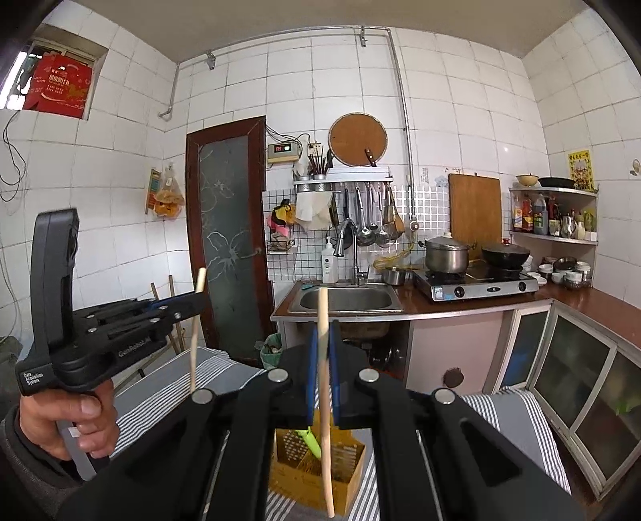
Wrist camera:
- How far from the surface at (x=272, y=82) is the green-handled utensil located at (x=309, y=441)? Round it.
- 191 cm or so.
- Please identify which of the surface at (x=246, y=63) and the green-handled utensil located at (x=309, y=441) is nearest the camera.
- The closer one is the green-handled utensil located at (x=309, y=441).
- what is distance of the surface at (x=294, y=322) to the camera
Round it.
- Around 111 cm.
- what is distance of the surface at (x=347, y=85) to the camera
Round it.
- I'd estimate 134 cm.
